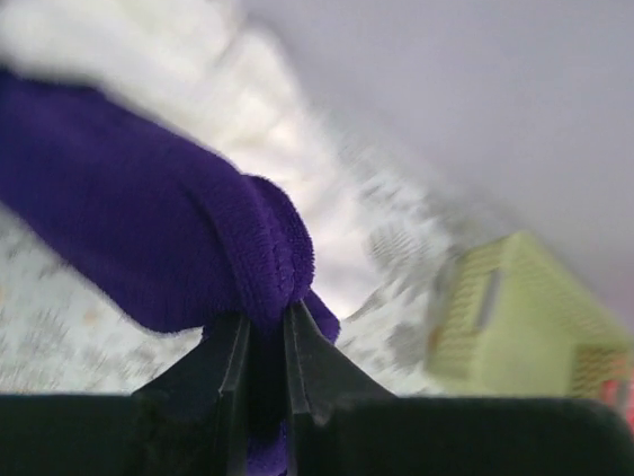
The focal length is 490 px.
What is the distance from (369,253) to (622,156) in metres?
0.290

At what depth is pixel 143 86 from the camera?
410mm

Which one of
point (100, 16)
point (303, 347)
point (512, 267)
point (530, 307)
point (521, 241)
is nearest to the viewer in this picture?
point (303, 347)

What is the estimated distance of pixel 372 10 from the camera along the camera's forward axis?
0.473 m

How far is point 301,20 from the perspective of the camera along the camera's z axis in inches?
19.95

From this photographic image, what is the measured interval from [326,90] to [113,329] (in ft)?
1.197

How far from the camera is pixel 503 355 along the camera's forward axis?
0.708 metres

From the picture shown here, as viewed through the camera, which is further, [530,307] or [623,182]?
[530,307]

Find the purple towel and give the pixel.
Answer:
(113, 214)

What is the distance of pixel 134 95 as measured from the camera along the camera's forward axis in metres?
0.407

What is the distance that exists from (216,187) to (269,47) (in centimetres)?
43.1

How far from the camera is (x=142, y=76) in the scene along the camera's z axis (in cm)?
40.8

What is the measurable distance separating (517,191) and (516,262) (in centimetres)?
9.7

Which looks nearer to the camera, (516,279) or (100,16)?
(100,16)

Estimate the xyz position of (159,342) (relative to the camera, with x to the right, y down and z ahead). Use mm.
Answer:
(-147, 97, 440)

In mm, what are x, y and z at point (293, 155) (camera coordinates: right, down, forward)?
(-27, -91, 534)

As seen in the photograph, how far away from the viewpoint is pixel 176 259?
15.0cm

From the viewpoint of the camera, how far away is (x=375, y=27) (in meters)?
0.489
